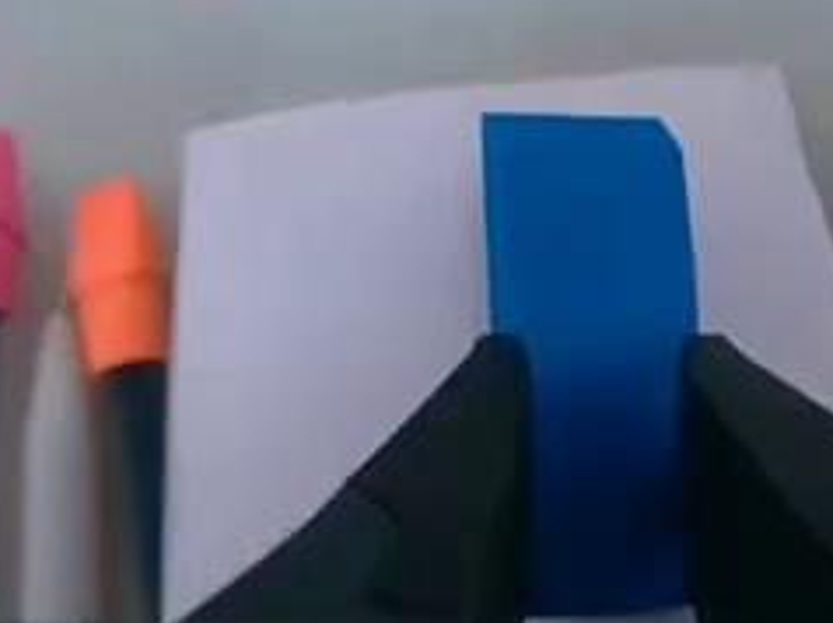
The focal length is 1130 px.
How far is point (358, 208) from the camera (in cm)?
11.7
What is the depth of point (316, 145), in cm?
11.9
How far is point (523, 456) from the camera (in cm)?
8.4
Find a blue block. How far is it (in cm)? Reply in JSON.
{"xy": [586, 337], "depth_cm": 9.8}
